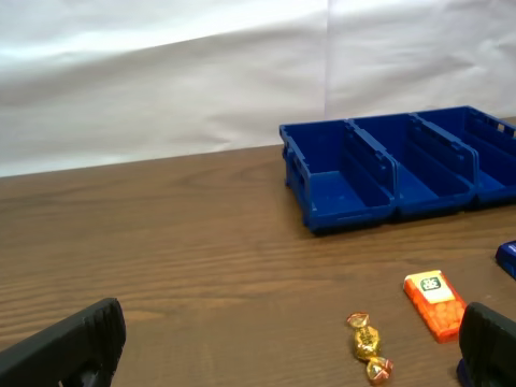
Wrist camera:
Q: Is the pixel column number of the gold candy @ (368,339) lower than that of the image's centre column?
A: no
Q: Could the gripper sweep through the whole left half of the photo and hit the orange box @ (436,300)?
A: no
